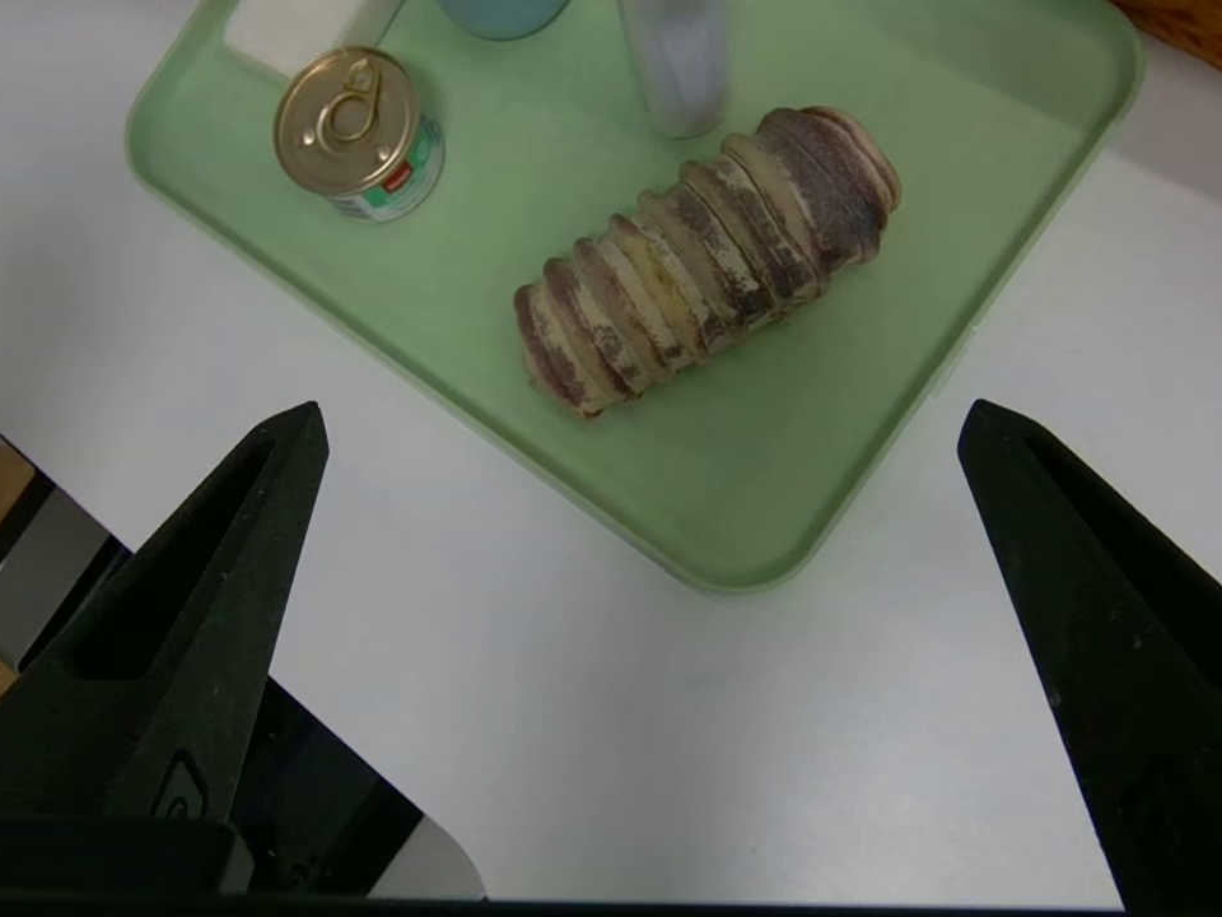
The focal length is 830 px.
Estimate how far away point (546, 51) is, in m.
0.365
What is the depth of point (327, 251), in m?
0.378
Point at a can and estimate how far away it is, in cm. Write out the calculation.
Pixel: (355, 131)
Opposite edges: (289, 85), (437, 178)
Apparent size = √((437 - 289)² + (178 - 85)²) = 175 px
Real size ≈ 7.3 cm
Depth = focal length · real size / apparent size = 830 · 7.3 / 175 = 34.6 cm
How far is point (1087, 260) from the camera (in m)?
0.309
